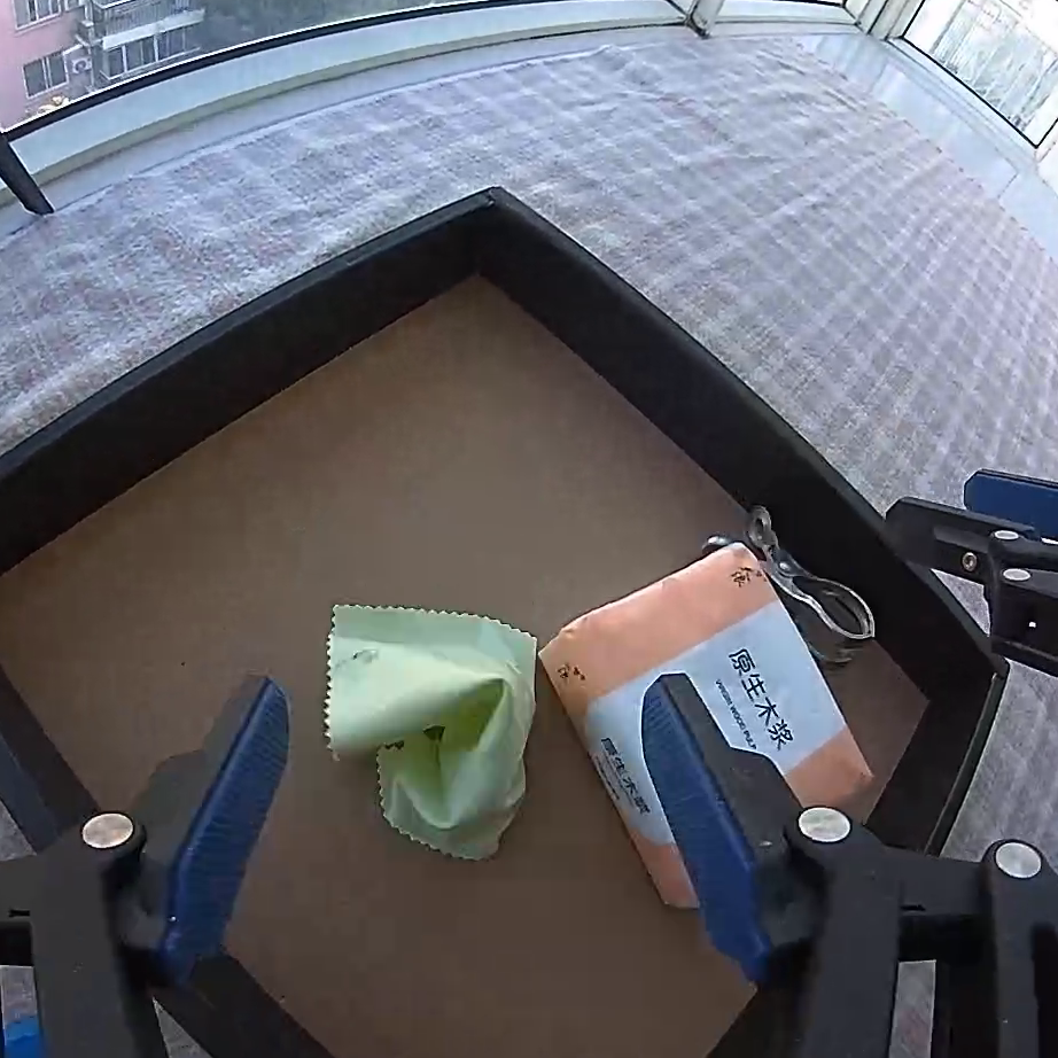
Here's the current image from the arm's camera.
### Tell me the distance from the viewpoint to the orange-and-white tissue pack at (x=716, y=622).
From the lens, the orange-and-white tissue pack at (x=716, y=622) is about 23.2 centimeters away.

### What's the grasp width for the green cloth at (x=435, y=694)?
The breadth of the green cloth at (x=435, y=694) is about 6.4 centimeters.

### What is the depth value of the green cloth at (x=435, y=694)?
The green cloth at (x=435, y=694) lies at roughly 20.9 centimeters from the camera.

